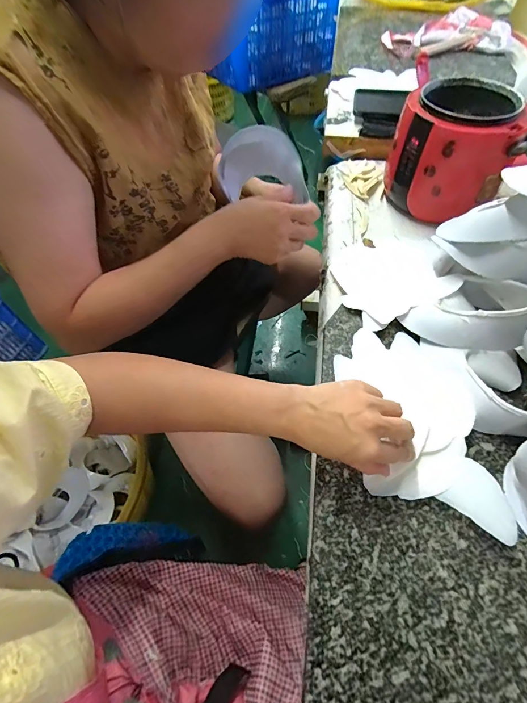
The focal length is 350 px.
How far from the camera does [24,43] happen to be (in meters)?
0.33

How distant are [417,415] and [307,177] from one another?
6.689ft

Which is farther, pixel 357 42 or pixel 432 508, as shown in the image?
pixel 357 42

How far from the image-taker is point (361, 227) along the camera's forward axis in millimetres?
571

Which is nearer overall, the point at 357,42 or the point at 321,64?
the point at 357,42

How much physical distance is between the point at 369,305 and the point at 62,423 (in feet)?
1.17

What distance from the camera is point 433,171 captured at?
0.49 metres

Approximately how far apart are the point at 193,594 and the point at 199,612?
0.02 m

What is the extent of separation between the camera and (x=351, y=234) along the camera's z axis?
0.56 metres

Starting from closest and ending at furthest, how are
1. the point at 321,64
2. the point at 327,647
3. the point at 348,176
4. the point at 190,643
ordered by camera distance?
the point at 327,647, the point at 190,643, the point at 348,176, the point at 321,64

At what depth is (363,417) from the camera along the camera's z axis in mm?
279

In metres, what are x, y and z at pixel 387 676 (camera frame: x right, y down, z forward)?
(0.093, 0.241, 0.270)

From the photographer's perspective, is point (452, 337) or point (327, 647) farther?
point (452, 337)

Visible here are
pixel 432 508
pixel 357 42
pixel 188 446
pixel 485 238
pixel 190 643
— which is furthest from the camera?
pixel 357 42

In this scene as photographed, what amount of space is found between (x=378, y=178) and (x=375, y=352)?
16.65 inches

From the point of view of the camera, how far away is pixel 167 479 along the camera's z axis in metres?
1.15

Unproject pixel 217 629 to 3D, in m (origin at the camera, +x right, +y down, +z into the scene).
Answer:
(-0.052, 0.322, 0.428)

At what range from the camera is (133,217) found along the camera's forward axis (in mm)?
468

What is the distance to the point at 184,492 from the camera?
3.672 feet

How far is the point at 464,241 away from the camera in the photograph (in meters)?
0.39

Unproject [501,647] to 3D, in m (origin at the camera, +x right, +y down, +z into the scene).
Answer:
(0.183, 0.225, 0.272)

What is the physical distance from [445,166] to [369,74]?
53.0 centimetres
